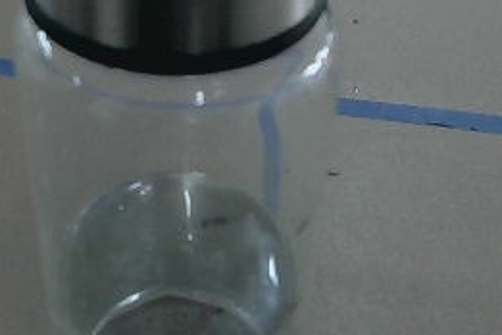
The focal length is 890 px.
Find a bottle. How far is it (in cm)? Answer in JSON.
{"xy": [174, 45], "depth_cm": 13.3}
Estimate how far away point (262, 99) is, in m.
0.141
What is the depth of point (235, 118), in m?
0.141
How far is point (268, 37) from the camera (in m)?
0.136
